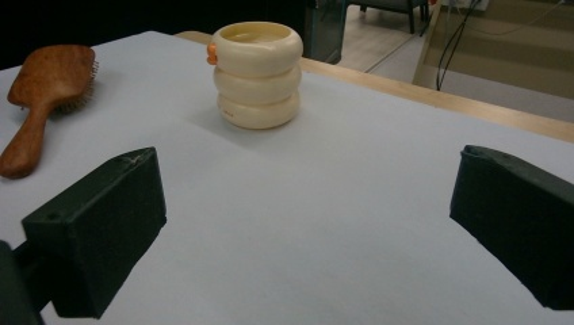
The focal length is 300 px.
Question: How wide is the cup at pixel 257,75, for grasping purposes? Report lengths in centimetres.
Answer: Close to 9.7 cm.

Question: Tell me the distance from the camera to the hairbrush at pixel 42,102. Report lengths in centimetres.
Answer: Roughly 33.4 cm.

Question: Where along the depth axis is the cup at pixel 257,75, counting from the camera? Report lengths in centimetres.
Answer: Maybe 30.4 cm.

